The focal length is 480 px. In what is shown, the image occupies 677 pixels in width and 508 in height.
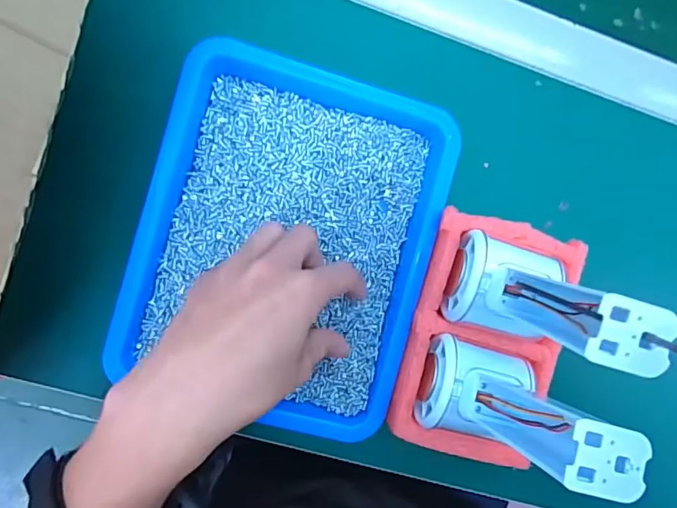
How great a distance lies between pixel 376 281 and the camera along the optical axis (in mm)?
315

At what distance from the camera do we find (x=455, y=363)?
26.6 centimetres

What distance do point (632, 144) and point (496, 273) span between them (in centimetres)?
31.1

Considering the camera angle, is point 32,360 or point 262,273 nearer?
point 262,273

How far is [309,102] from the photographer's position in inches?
12.09

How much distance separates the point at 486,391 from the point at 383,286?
0.09 m

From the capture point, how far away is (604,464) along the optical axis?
0.17m

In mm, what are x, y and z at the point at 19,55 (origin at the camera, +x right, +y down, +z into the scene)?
(-127, -79, 196)

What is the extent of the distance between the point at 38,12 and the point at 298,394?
0.781ft

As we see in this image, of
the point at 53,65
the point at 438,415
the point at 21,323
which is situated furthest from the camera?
the point at 21,323

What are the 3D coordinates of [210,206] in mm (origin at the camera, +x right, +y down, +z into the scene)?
(-80, -30, 303)

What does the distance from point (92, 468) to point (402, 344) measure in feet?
0.57

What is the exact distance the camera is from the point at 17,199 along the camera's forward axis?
0.20 meters

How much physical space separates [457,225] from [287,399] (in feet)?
0.50

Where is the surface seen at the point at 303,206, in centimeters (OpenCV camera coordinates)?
(-2.2, -3.1, 31.1)

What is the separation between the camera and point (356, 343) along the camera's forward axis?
1.024 ft

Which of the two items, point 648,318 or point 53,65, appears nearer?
point 648,318

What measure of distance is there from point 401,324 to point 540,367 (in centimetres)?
8.9

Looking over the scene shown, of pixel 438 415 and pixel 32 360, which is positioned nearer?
pixel 438 415

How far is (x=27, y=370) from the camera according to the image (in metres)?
0.30

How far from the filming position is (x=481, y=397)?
262 mm

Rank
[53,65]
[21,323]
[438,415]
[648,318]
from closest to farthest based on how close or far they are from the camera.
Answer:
[648,318]
[53,65]
[438,415]
[21,323]

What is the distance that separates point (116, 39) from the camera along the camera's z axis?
0.972ft
